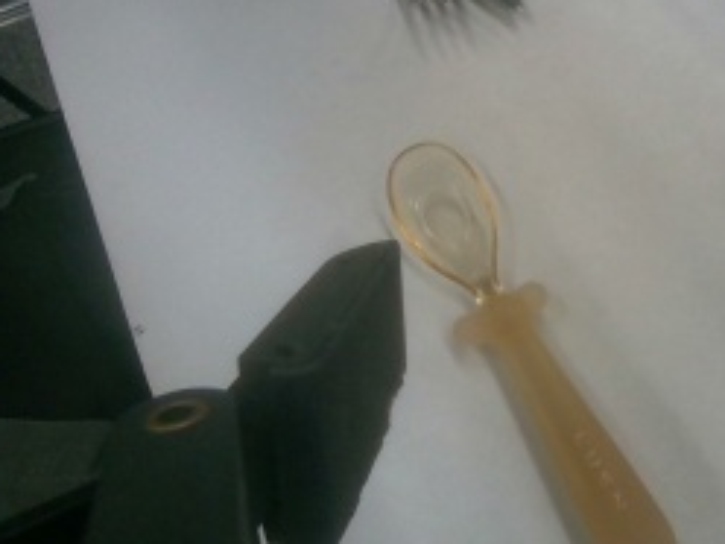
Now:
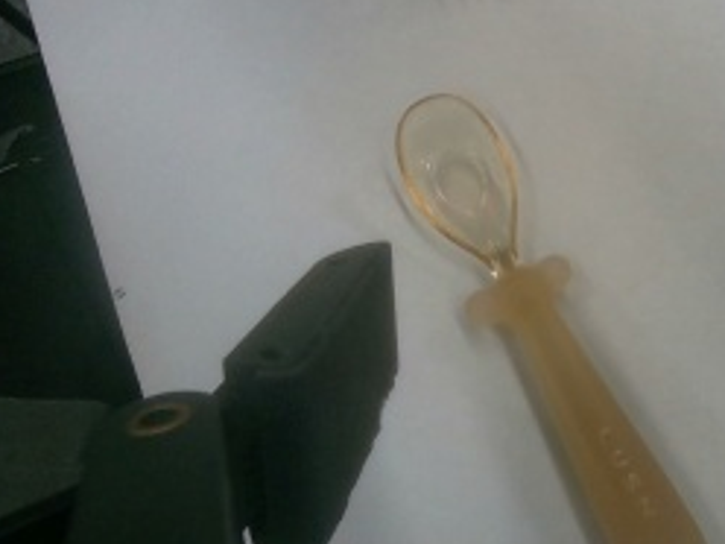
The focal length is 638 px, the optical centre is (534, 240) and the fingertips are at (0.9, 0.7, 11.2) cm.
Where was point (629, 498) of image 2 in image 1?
[603, 494]
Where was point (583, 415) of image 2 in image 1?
[560, 422]
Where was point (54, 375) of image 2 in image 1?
[66, 405]
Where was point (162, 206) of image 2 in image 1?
[174, 247]
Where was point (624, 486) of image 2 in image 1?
[597, 484]
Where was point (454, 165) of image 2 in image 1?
[440, 204]
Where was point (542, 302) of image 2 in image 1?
[522, 324]
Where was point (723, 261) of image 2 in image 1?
[687, 281]
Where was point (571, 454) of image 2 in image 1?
[550, 458]
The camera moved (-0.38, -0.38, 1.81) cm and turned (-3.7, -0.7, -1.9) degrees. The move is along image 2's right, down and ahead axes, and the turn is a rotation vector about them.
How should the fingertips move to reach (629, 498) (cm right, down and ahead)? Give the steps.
Same point in image 1: (603, 494)
Lens distortion: small
Corrected for the turn = (603, 494) rotated by (3.7, 0.7, 1.9) degrees = (602, 450)
Parallax in y = 450 - 498 = -48 px
Pixels from centre = 450 - 240 = 210 px
Depth = (focal length * move down - pixels from centre * move ahead) / parallax = (638 * (-0.38) - 210 * 1.81) / (-48) = (-242.44 - 380.1) / (-48) = -622.54 / (-48) = 13.0 cm
Right of the camera = (x - centre x) * depth / focal length = (629 - 534) * 13.0 / 638 = 1.9 cm
Down from the camera = (y - centre y) * depth / focal length = (498 - 240) * 13.0 / 638 = 5.3 cm
Offset = (right, down, depth) - fingertips = (1.9, 5.3, 13.0) - (0.9, 0.7, 11.2) = (1.0, 4.6, 1.8) cm
If I closed now, would that point be between the fingertips? no
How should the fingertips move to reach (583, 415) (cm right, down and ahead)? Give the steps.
Same point in image 1: (560, 422)
Lens distortion: small
Corrected for the turn = (560, 422) rotated by (3.7, 0.7, 1.9) degrees = (562, 379)
Parallax in y = 379 - 415 = -36 px
Pixels from centre = 379 - 240 = 139 px
Depth = (focal length * move down - pixels from centre * move ahead) / parallax = (638 * (-0.38) - 139 * 1.81) / (-36) = (-242.44 - 251.59) / (-36) = -494.03 / (-36) = 13.7 cm
Right of the camera = (x - centre x) * depth / focal length = (583 - 534) * 13.7 / 638 = 1.1 cm
Down from the camera = (y - centre y) * depth / focal length = (415 - 240) * 13.7 / 638 = 3.8 cm
Offset = (right, down, depth) - fingertips = (1.1, 3.8, 13.7) - (0.9, 0.7, 11.2) = (0.2, 3.1, 2.5) cm
If I closed now, would that point be between the fingertips? no
